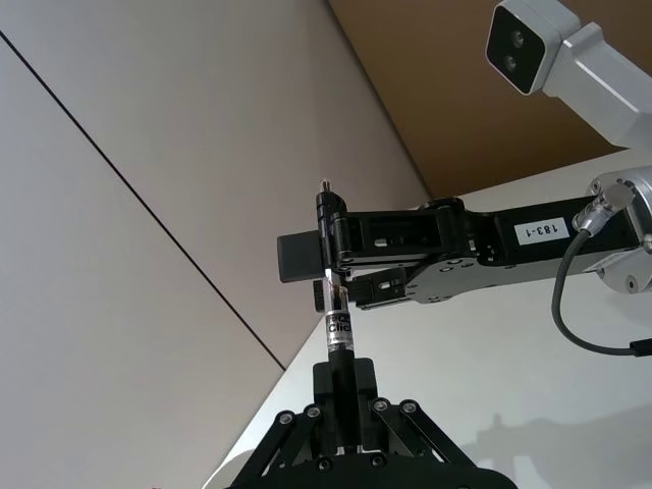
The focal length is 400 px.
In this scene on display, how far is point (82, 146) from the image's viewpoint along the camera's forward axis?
46.4 centimetres

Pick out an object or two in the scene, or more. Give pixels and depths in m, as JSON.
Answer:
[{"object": "pen", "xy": [335, 306], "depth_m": 0.165}]

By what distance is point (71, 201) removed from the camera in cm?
44.5

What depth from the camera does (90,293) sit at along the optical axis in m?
0.440

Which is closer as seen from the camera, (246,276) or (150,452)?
(150,452)

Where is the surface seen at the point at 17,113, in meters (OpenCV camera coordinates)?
(-0.331, -0.134, 0.425)

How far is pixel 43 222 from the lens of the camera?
16.62 inches

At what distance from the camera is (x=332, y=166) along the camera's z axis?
2.451ft

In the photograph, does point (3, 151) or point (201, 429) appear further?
point (201, 429)

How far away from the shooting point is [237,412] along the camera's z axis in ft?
1.752

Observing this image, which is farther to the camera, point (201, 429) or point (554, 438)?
point (201, 429)

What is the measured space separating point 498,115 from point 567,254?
2.177 ft

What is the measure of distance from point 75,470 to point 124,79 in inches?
17.65

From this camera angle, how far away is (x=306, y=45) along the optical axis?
0.744 metres

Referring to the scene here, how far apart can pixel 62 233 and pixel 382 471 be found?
44.3 centimetres

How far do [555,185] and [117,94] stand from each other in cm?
63.4

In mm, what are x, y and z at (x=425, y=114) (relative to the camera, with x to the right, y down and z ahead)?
(200, -253, 819)

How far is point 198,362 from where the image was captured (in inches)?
20.11
